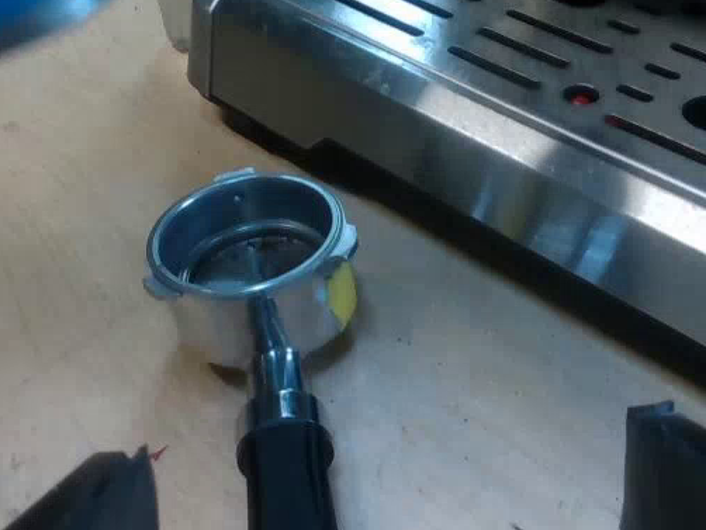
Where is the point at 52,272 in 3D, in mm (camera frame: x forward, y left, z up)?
(307, 106, -3)

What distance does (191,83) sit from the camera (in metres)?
0.354

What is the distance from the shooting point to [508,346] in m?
0.270

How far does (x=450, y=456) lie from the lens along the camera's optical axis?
0.796 feet

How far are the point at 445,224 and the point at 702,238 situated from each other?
0.106m

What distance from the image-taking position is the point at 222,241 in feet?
0.920

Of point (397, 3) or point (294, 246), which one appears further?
point (397, 3)

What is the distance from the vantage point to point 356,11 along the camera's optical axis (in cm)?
31.0

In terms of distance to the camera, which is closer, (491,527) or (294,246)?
(491,527)

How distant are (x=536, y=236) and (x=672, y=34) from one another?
9.0cm

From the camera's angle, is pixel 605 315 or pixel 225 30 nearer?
pixel 605 315

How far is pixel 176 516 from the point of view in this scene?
0.769ft

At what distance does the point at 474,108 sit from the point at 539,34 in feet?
0.151

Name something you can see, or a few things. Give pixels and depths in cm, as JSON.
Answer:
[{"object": "espresso machine", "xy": [470, 187], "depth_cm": 27.0}, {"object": "metal holder", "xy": [276, 329], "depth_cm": 24.2}]

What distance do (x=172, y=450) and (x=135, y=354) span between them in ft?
0.134

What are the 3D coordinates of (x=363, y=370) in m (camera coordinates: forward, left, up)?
(0.266, -0.003, -0.033)

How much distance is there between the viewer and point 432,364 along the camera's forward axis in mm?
266

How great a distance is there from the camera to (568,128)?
10.07 inches
